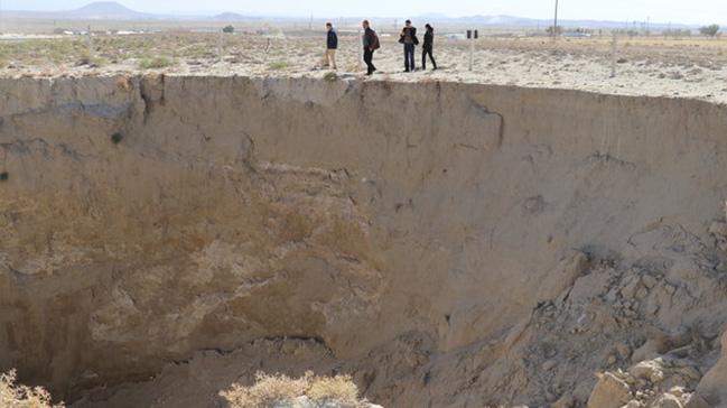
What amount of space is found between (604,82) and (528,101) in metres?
1.63

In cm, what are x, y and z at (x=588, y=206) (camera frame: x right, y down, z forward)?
(280, 3, 1038)

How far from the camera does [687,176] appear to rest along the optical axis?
9727mm

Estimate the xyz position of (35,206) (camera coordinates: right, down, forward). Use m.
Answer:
(-5.40, 0.05, 13.77)

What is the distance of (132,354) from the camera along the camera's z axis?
1478 cm

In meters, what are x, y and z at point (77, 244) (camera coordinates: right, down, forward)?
(-4.83, 0.69, 14.15)

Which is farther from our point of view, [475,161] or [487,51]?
[487,51]

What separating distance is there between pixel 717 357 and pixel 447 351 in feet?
15.3

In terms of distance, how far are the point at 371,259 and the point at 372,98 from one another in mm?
2498

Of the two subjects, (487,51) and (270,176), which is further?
(487,51)

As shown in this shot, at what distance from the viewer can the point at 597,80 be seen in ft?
42.3

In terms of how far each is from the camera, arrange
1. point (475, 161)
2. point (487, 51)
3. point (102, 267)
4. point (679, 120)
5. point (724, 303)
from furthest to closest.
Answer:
1. point (487, 51)
2. point (102, 267)
3. point (475, 161)
4. point (679, 120)
5. point (724, 303)

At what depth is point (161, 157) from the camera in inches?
540

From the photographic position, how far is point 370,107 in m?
12.9

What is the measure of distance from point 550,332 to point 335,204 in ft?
16.6

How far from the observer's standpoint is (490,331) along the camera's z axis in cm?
1053

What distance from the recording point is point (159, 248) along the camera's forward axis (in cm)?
1417

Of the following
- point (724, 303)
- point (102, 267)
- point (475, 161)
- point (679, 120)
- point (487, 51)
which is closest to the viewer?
point (724, 303)

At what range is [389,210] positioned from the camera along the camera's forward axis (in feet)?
41.4

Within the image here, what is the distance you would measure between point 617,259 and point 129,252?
8.38m

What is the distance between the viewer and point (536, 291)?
996 cm

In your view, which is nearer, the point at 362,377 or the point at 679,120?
the point at 679,120

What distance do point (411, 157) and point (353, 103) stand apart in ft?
4.28
